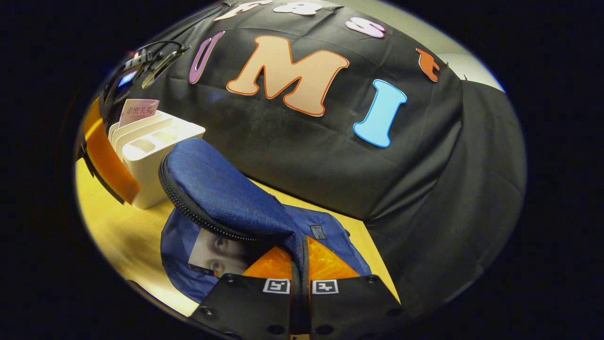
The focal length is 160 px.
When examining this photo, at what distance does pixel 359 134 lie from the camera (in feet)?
1.624

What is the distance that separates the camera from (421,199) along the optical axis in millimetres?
563

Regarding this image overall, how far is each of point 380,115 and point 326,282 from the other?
58.2 centimetres

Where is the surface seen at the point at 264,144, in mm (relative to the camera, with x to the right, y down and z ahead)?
(-134, -119, 513)

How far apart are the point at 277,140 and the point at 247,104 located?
187 millimetres

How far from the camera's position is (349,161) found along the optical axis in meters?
0.534

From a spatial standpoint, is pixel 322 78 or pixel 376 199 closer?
pixel 322 78

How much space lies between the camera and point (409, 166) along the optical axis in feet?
1.733

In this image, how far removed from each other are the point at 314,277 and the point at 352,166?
514 mm

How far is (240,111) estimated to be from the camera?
465 mm

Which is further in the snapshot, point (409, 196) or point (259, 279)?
point (409, 196)

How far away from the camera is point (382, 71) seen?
40.1cm

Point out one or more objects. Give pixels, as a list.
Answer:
- bookshelf (151,151)
- pink book (137,112)

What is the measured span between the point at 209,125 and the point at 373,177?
69.6 cm

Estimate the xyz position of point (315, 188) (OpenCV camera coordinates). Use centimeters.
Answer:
(5.1, 6.3, 57.7)

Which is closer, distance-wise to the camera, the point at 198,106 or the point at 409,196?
the point at 198,106

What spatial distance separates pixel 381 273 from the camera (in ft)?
0.959

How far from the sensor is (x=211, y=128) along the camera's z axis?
0.494 metres
